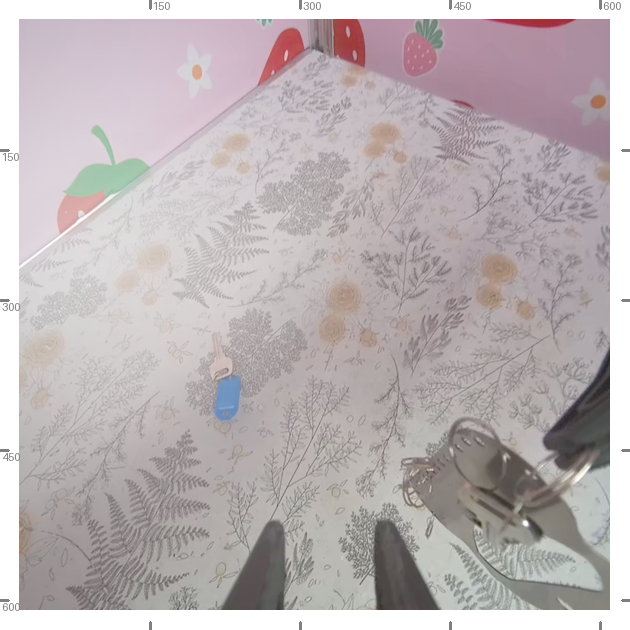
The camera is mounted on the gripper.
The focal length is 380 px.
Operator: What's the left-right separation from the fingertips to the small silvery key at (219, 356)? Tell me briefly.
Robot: That's 11.2 cm left.
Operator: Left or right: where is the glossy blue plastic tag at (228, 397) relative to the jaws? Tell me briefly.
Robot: Left, I think.
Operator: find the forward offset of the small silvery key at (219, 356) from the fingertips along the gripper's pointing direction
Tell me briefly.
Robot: Looks like 27.8 cm.
